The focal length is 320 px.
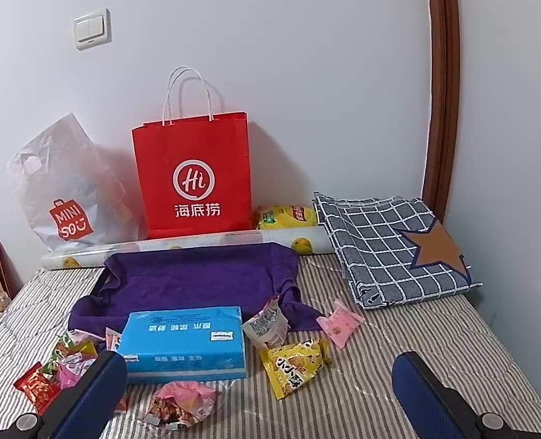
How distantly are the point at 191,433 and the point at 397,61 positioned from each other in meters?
0.81

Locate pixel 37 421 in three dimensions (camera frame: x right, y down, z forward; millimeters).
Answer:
(-62, 50, 53)

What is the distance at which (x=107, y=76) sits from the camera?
1.967ft

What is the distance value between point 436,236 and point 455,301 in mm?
158

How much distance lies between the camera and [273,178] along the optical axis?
746 millimetres

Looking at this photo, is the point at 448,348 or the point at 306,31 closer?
the point at 448,348

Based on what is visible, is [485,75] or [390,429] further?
[485,75]

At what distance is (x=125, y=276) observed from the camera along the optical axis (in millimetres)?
566

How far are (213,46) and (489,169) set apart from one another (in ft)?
2.07

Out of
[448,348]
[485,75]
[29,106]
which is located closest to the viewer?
[448,348]

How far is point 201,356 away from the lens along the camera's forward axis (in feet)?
1.08

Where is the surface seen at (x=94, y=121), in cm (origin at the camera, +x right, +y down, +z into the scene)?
(-40.4, -24.2, 63.8)

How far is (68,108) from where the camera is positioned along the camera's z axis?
0.61m

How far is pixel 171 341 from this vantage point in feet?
1.11

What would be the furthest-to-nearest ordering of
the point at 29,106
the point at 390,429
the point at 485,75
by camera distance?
the point at 29,106 → the point at 485,75 → the point at 390,429

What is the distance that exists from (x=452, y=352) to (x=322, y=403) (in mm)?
217

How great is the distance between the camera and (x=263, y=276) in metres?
0.56

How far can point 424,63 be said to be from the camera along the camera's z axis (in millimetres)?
643

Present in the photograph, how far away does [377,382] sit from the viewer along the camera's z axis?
1.119 ft

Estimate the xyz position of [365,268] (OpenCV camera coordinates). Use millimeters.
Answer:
(161, 80, 512)

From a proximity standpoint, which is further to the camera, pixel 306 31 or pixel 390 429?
pixel 306 31

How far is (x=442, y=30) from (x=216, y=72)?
53.4 cm

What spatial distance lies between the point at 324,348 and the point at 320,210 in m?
0.35
